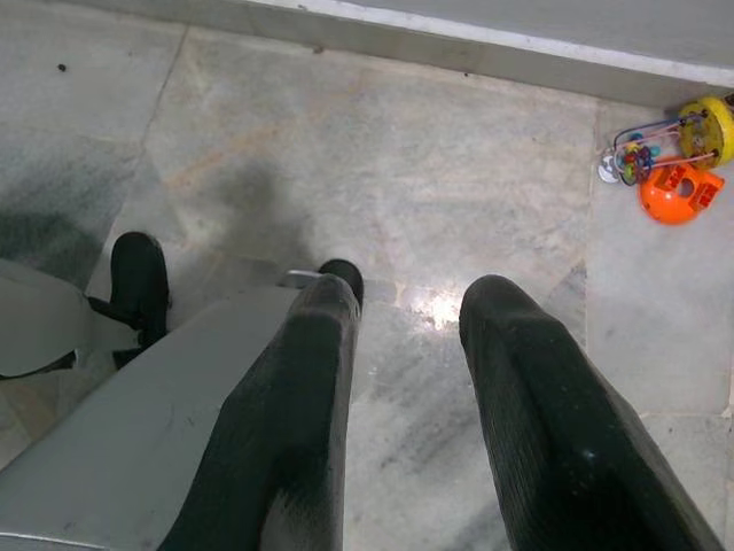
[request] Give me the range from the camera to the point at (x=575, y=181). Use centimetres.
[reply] Roughly 62.2 cm
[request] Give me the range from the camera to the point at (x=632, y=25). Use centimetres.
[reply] Roughly 47.5 cm
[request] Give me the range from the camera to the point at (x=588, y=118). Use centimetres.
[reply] Roughly 61.8 cm
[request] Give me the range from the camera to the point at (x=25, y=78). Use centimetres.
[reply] Roughly 62.5 cm
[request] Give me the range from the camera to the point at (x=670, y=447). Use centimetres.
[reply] Roughly 62.8 cm
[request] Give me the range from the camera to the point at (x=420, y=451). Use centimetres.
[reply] Roughly 62.8 cm
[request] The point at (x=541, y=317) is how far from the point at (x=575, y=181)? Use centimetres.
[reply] Roughly 61.5 cm
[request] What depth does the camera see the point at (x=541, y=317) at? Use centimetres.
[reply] Roughly 7.6 cm
